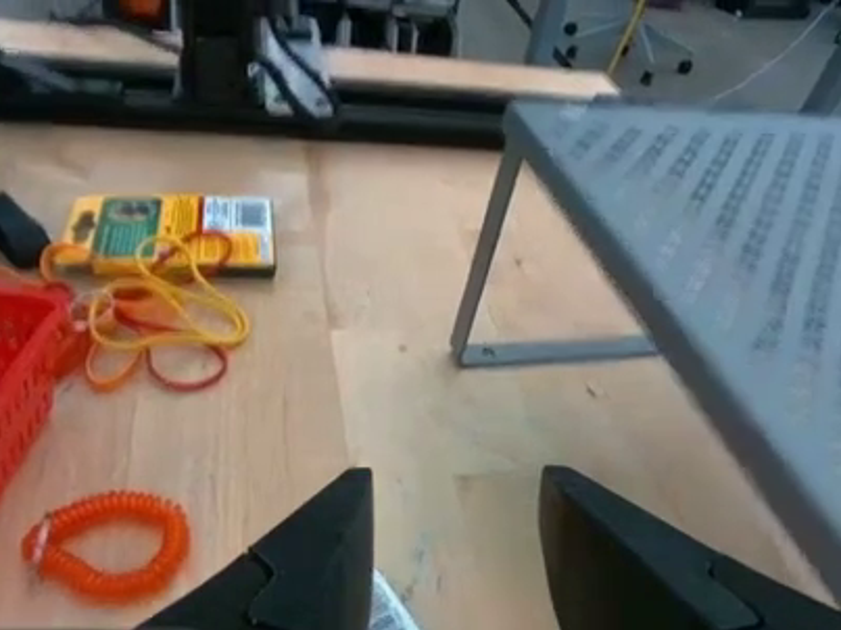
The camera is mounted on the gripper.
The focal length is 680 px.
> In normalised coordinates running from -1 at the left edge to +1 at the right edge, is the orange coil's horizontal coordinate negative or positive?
negative
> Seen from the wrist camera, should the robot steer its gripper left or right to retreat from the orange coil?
right
